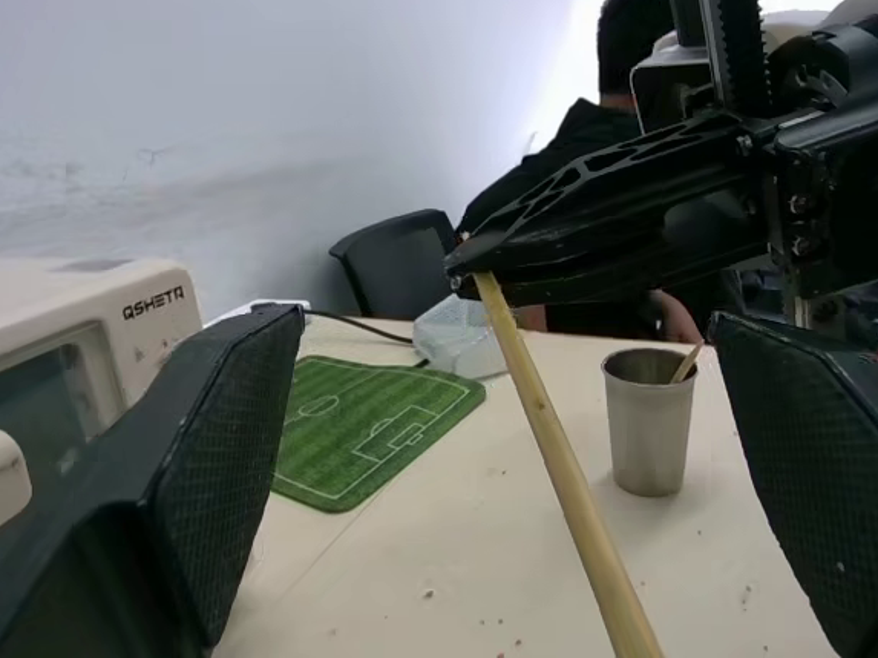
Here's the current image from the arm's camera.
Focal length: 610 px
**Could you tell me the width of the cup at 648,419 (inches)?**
2.0 in.

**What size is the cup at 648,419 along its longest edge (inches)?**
3.8 in.

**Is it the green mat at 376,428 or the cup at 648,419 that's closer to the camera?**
The cup.

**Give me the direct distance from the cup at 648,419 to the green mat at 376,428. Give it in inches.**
9.1 in.

